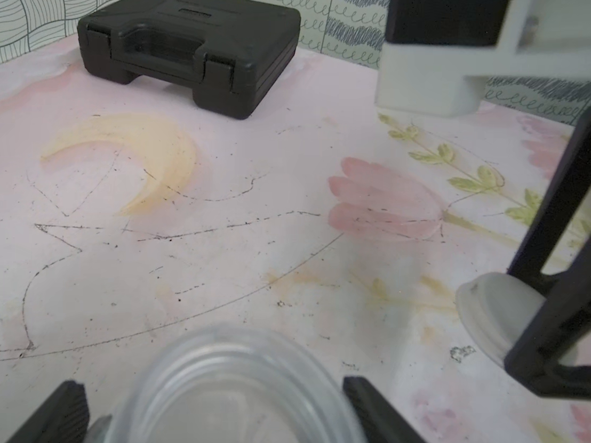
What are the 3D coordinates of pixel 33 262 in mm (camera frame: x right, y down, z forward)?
(-192, 29, 231)

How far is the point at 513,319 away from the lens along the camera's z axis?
16.7 cm

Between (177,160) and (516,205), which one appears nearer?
(177,160)

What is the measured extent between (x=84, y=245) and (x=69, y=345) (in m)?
0.07

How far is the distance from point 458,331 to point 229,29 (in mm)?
353

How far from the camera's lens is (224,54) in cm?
35.6

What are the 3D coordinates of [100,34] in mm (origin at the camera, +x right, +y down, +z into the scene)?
(-223, -202, 363)

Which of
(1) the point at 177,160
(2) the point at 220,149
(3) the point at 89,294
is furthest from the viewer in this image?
(2) the point at 220,149

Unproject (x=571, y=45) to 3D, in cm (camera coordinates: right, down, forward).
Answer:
(6.9, -4.3, 10.9)

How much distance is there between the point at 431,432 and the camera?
22.8 cm

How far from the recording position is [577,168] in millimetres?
159

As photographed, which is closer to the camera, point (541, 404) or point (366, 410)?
point (366, 410)

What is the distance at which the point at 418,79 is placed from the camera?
12.4 centimetres

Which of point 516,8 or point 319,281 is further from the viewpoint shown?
point 319,281

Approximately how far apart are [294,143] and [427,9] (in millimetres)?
273

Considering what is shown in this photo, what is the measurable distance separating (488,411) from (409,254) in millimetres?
106

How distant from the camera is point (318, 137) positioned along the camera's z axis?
0.40m

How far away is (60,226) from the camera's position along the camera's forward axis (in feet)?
0.84

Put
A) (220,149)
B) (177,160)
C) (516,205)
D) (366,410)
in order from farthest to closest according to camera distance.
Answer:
(516,205) > (220,149) > (177,160) > (366,410)

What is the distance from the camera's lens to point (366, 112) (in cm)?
44.8

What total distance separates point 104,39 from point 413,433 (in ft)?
1.44

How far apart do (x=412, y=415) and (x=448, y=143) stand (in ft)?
0.94

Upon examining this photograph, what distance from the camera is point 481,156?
424mm
